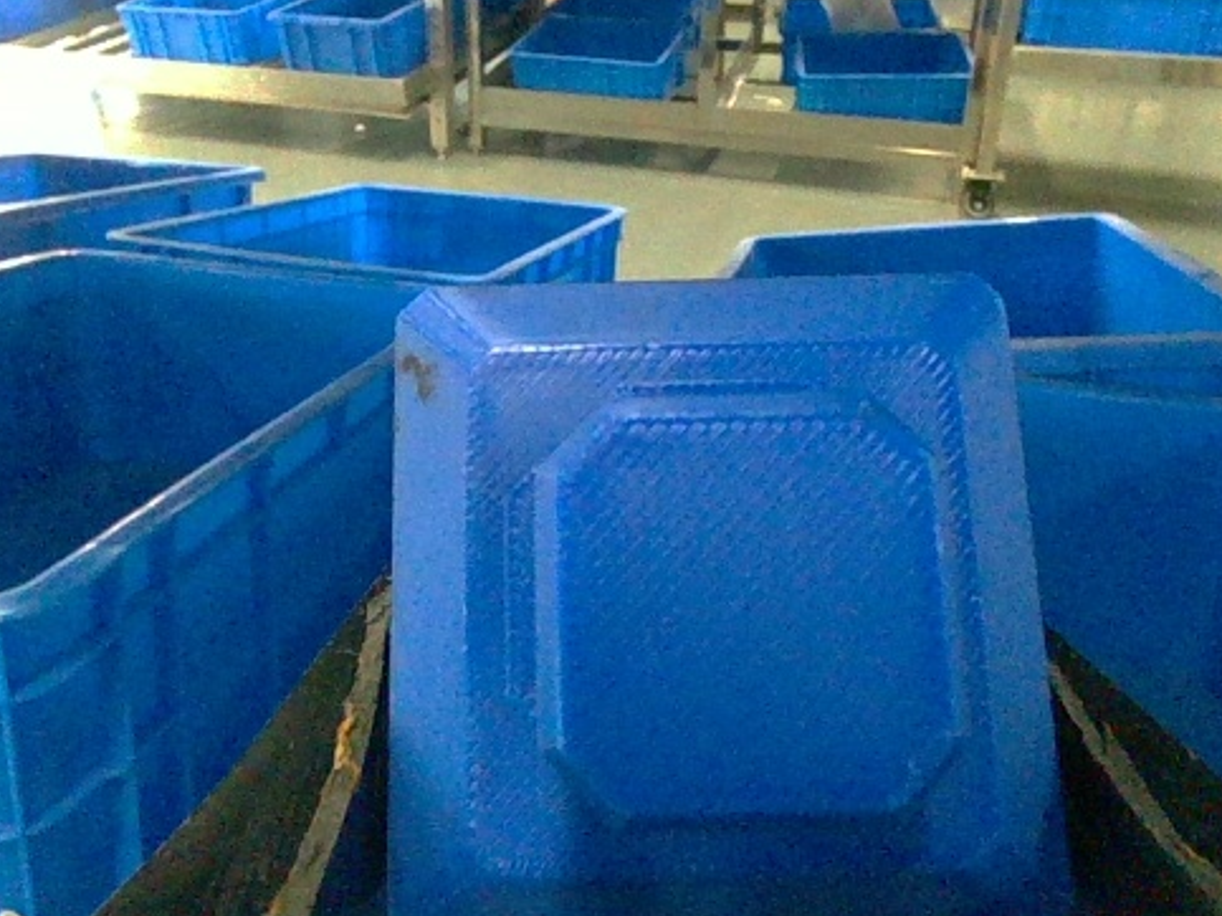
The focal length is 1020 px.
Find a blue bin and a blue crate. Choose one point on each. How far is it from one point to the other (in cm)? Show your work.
Blue bin: pixel (375, 231), depth ~ 116.3 cm
Blue crate: pixel (684, 545), depth ~ 6.6 cm
Gap across the image ~ 30.1 cm
Depth gap = 116.3 - 6.6 = 109.7 cm
Total distance = sqrt(gap across the image**2 + depth gap**2) = sqrt(30.1**2 + 109.7**2) = 113.8 cm
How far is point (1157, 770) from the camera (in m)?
0.07
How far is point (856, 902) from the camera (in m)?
0.06
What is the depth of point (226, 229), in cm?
92.5
